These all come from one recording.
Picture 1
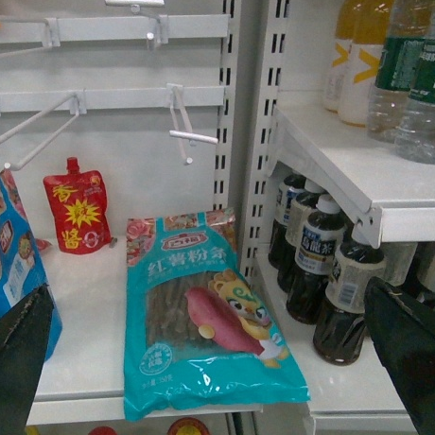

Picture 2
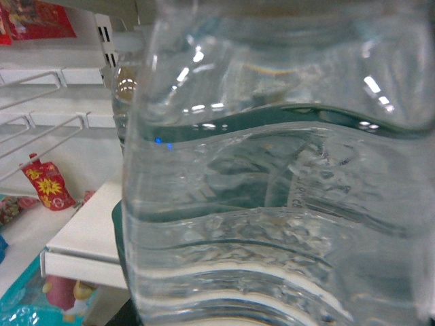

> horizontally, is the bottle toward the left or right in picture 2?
Left.
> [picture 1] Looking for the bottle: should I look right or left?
Right.
